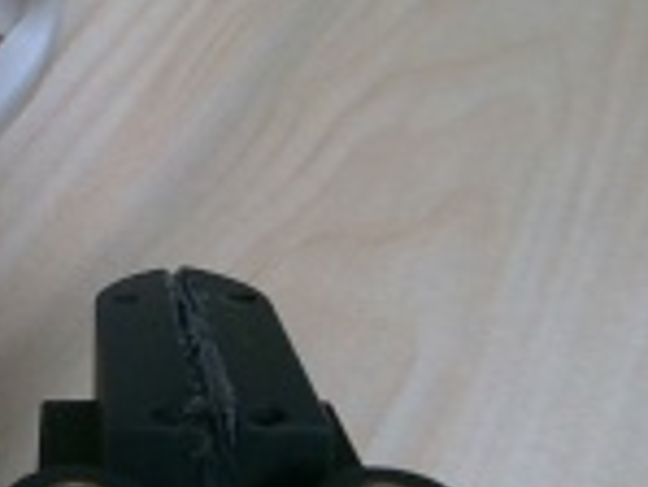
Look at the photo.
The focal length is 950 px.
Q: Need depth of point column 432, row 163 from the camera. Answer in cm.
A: 17.3
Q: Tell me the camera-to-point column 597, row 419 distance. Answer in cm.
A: 16.2
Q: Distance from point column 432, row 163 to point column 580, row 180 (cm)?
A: 2.7
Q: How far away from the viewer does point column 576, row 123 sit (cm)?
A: 18.6
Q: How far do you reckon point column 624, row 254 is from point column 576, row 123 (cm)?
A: 2.6
